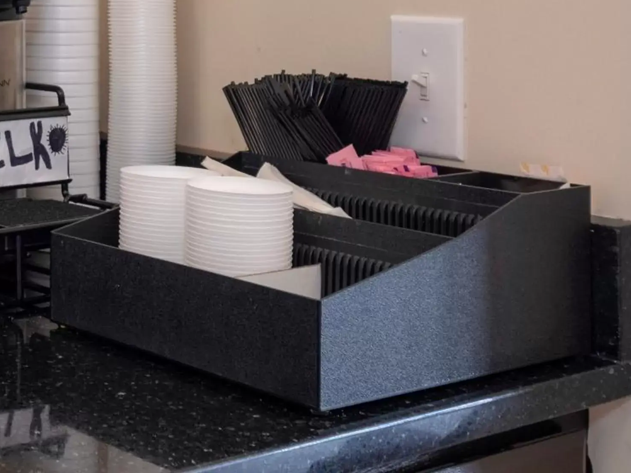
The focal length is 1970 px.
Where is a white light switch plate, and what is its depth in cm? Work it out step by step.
Pixel: (440, 87)
Endpoints: (424, 16), (436, 156)
Span in the image = √((436 − 424)² + (156 − 16)²) = 141 px
Physical span ≈ 12.0 cm
Distance from the camera = focal length × physical span ÷ span in the image = 1970 × 12.0 ÷ 141 = 167.7 cm
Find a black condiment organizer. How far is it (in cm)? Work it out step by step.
Pixel: (376, 288)
Endpoints: (55, 311), (587, 269)
Span in the image = √((587 − 55)² + (311 − 269)²) = 534 px
Physical span ≈ 39.2 cm
Distance from the camera = focal length × physical span ÷ span in the image = 1970 × 39.2 ÷ 534 = 144.6 cm
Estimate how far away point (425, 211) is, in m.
1.539
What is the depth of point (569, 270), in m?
1.491
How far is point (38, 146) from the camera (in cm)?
173.1
